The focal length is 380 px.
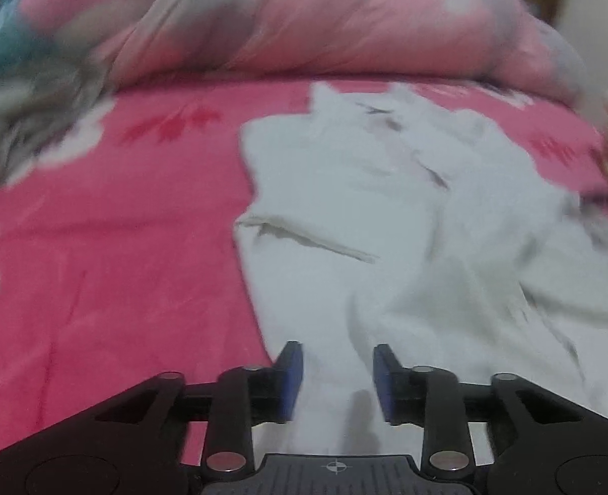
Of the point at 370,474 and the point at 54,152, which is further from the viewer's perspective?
the point at 54,152

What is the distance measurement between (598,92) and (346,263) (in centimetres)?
183.8

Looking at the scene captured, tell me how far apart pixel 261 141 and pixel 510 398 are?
35.4 cm

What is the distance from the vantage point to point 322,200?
319mm

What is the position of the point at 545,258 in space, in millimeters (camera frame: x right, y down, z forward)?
(215, 8, 289)

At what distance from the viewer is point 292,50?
0.534m

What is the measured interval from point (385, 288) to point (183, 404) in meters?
0.193

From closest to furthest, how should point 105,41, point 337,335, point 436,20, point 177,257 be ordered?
point 337,335 < point 177,257 < point 105,41 < point 436,20

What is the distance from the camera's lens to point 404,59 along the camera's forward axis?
59.9cm

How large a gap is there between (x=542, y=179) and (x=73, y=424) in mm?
519

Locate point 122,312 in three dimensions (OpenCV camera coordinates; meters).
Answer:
(-0.117, 0.040, 0.221)

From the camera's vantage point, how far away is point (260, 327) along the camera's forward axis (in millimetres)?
224

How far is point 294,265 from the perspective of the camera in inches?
10.42

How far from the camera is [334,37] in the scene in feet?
1.740

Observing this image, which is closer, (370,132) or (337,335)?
(337,335)

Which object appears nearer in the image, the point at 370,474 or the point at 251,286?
the point at 370,474

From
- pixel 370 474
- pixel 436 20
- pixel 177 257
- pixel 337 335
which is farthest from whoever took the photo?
pixel 436 20

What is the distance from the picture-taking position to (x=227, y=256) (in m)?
0.271

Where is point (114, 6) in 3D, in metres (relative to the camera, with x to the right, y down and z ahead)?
(-0.286, -0.351, 0.419)

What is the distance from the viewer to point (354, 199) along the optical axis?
0.327 m

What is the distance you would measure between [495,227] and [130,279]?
12.15 inches

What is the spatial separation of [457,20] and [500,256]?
0.529 m

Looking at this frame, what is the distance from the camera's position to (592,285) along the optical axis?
0.262 m
